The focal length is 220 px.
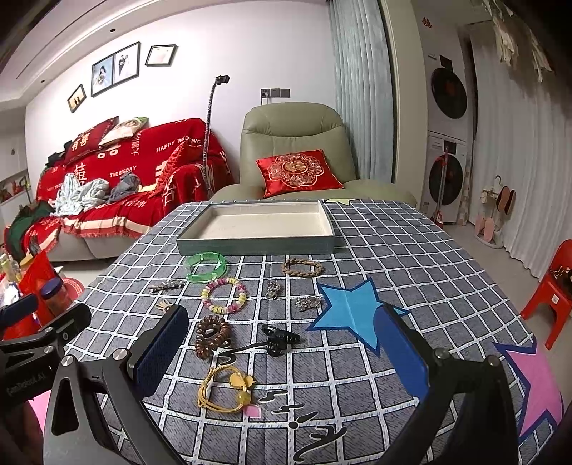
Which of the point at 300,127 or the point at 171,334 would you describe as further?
the point at 300,127

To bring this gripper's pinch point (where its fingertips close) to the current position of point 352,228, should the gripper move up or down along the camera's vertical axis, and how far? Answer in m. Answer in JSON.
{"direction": "up", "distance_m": 0.072}

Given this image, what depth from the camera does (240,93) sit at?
63.03 inches

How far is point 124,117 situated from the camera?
1.523 m

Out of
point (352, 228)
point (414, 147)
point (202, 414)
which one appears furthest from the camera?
point (414, 147)

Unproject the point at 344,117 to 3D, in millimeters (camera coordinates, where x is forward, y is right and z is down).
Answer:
(1539, 530, -1047)

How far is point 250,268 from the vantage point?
1.162 feet

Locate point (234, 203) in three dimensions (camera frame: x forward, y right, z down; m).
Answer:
(0.568, -0.120, -0.108)

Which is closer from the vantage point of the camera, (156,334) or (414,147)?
(156,334)

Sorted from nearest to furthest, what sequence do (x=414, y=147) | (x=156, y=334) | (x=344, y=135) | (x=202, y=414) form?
(x=156, y=334)
(x=202, y=414)
(x=414, y=147)
(x=344, y=135)

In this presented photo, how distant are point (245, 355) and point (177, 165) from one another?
48.35 inches

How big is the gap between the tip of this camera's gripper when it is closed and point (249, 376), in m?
0.109

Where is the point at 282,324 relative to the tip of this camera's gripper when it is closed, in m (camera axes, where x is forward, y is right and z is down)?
(0.119, 0.002, 0.058)

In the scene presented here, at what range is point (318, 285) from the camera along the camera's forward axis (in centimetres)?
30.9

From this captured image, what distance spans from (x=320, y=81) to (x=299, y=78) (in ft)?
0.652

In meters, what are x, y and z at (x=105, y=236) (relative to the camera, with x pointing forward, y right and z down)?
(1.099, -1.137, -0.048)

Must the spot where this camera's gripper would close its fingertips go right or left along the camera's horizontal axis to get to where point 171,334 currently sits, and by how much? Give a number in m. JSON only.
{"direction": "left", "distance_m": 0.050}

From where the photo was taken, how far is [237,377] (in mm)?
180

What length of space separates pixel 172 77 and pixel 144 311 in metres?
2.193

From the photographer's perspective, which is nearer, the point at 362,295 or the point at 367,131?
the point at 362,295

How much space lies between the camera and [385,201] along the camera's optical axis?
643 mm

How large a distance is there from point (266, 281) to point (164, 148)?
5.610 ft

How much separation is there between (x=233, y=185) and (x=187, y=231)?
0.732 metres

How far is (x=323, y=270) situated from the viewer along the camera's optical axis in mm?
342

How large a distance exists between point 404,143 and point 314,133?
0.625 meters

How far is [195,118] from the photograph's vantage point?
60.40 inches

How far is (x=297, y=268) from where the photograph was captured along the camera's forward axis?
0.348 m
